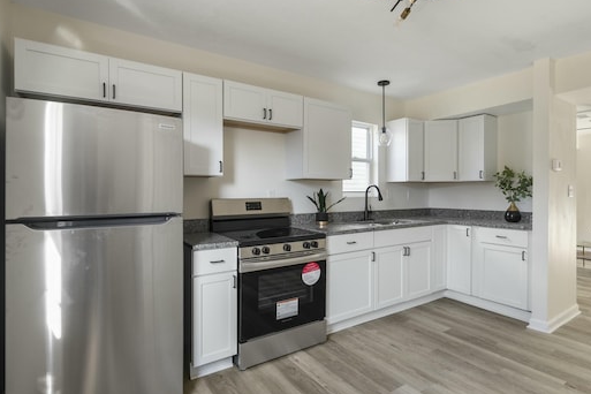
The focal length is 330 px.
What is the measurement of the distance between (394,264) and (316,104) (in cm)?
178

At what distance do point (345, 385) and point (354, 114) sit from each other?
2922mm

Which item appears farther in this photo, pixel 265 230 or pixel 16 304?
pixel 265 230

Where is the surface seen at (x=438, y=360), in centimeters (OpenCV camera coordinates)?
(109, 124, 241)

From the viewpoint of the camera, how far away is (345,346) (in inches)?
105

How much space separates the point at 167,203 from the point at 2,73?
1.30 meters

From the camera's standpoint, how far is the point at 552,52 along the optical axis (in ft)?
9.55

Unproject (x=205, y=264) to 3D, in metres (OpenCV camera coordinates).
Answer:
(-0.61, 0.46, 2.20)

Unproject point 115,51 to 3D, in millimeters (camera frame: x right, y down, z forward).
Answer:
(-1358, -1097, 2557)

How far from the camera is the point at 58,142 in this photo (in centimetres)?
159

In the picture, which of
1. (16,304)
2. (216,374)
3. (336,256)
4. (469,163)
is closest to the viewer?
(16,304)

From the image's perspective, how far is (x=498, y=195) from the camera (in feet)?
12.7

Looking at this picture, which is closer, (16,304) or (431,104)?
(16,304)

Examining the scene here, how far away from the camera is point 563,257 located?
3161 millimetres

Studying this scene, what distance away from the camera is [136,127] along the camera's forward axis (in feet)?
5.86

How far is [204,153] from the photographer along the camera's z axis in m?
2.57

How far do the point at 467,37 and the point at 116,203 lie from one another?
281 centimetres

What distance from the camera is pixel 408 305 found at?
3528 millimetres

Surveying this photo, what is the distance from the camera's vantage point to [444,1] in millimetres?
2166

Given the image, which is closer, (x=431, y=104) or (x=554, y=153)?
(x=554, y=153)

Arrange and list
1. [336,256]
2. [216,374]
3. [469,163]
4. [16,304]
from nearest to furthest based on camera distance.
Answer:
[16,304] < [216,374] < [336,256] < [469,163]

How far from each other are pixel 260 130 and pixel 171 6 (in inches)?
49.2

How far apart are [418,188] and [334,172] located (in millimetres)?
1791
